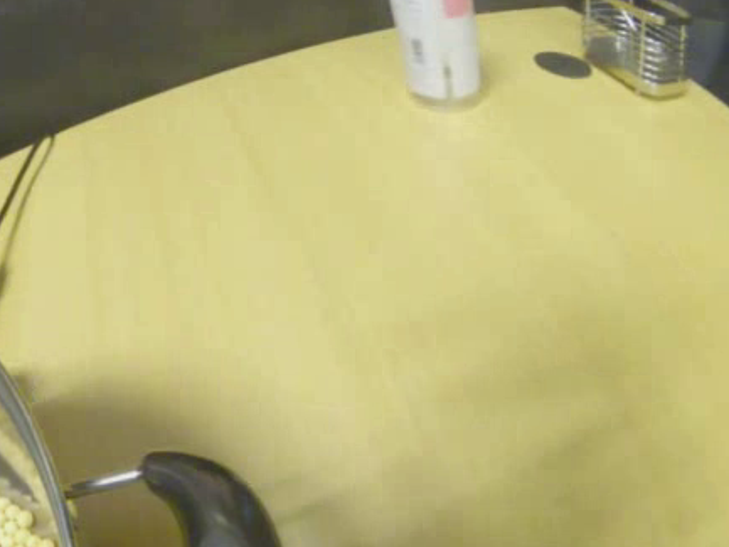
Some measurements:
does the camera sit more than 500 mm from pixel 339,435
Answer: No.
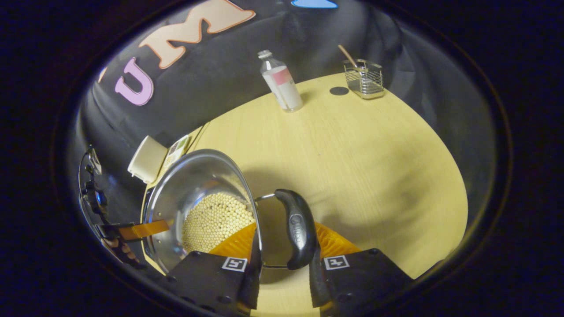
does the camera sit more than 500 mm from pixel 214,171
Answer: No.
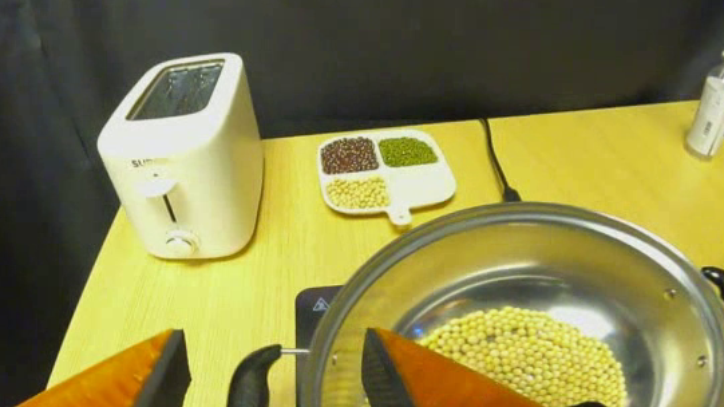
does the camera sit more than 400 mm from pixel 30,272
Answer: Yes.
